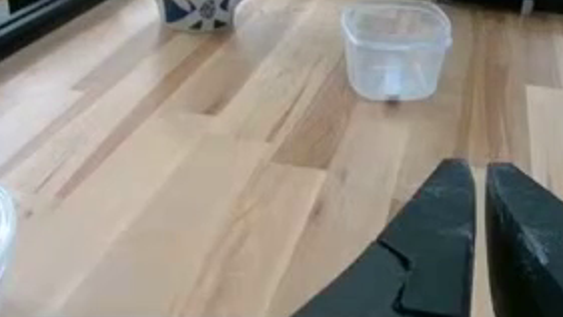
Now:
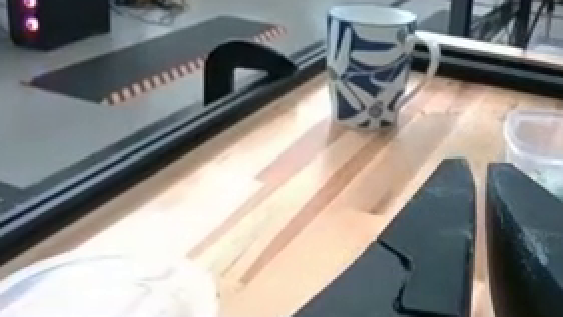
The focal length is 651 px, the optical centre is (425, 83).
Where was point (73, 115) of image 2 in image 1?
out of view
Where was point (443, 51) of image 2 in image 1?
out of view
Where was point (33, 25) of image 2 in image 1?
out of view
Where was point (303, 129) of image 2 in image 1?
[128, 34]
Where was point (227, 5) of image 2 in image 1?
out of view
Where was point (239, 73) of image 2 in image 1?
out of view
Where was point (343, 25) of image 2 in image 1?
out of view
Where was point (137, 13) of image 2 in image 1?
out of view
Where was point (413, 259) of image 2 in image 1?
on the gripper
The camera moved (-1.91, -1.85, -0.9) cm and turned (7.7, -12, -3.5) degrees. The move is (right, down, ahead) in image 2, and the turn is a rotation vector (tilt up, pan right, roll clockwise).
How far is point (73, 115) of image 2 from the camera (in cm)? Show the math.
Same point in image 1: out of view, so can't triangulate
Depth by eye ~ 256.4 cm
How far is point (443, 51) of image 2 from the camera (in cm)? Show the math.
Same point in image 1: out of view, so can't triangulate
Depth by eye ~ 83.7 cm
